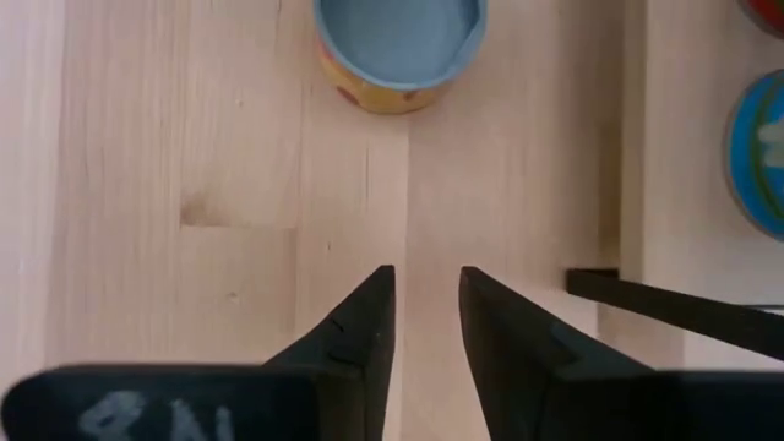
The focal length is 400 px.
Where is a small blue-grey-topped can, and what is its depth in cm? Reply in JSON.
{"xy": [755, 136], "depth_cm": 13.7}
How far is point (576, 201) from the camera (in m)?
0.19
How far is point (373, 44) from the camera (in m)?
0.15
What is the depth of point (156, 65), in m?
0.16
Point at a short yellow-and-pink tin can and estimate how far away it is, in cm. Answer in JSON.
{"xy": [398, 47], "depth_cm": 15.3}
